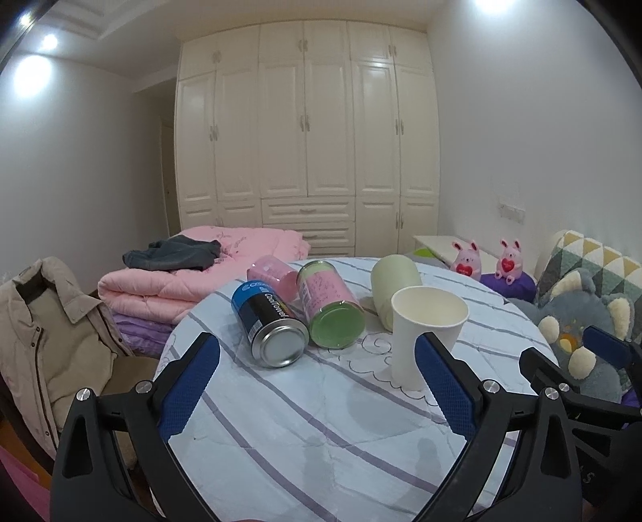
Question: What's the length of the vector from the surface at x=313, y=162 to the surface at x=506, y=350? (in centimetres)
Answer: 192.8 cm.

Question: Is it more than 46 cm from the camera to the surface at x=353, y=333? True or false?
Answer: False.

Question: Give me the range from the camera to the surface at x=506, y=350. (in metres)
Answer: 0.228 m.

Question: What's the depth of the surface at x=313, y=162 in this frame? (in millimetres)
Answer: 1894 mm.

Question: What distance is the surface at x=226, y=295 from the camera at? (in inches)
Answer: 16.0 in.

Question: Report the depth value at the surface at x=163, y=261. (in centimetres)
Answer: 91.9 cm.

